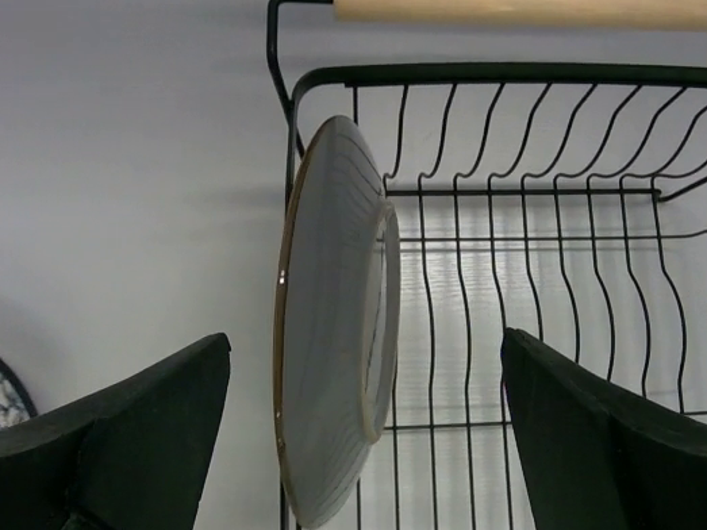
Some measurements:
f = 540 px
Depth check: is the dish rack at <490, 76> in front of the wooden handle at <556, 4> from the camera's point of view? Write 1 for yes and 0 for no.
0
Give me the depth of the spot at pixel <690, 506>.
I'd say 5.7 cm.
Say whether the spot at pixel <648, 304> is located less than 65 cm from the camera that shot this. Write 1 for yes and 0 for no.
1
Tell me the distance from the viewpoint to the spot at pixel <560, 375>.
Roughly 10.5 cm.
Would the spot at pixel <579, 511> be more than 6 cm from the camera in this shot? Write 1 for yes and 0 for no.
1
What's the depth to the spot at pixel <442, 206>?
The spot at pixel <442, 206> sits about 41.1 cm away.
